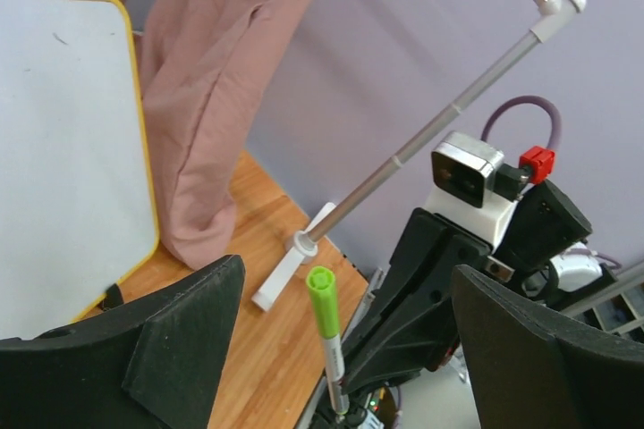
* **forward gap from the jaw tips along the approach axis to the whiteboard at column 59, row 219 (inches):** 5
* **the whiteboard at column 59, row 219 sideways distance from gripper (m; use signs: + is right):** -0.25
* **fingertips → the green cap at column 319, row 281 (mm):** 22
